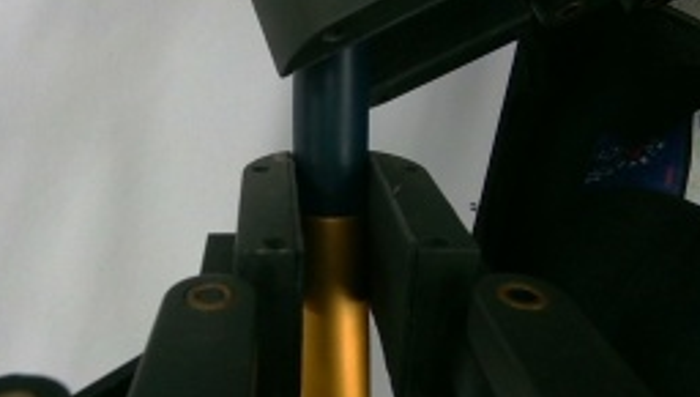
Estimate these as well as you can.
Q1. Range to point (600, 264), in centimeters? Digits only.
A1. 26.3

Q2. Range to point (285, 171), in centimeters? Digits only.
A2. 8.7

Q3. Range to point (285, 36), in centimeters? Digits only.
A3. 7.9

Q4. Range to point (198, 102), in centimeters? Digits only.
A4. 18.7

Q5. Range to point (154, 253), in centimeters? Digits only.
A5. 17.9

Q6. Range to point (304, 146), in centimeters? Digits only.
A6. 8.9

